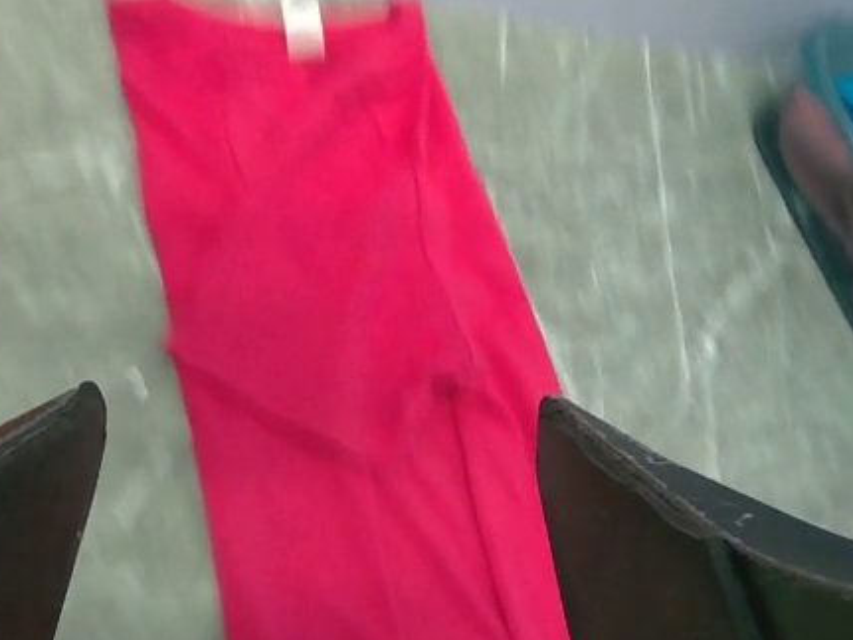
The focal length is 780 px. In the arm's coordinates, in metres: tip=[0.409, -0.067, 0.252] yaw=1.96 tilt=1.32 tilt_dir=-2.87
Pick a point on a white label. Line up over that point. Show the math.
White label: at (299, 2)
Going straight down, the gripper lands at: (114, 552)
Error right in the image: about 0.070 m
Error up in the image: about 0.353 m
Image right, in the arm's axes = (cos(yaw), sin(yaw)) = (cos(1.96), sin(1.96)) = (-0.379, 0.925)
Image up, in the arm's axes = (-sin(yaw), cos(yaw)) = (-0.925, -0.379)
Move = error right * image right + error up * image up = 0.070 * (-0.379, 0.925) + 0.353 * (-0.925, -0.379) = (-0.353, -0.069) m
Goal = tip + move = (0.409, -0.067) + (-0.353, -0.069) = (0.056, -0.136) m
Length of the move = sqrt((-0.353)^2 + (-0.069)^2) = 0.360 m
Already lined up (within 0.02 m)? 0.360 >= 0.02, so no
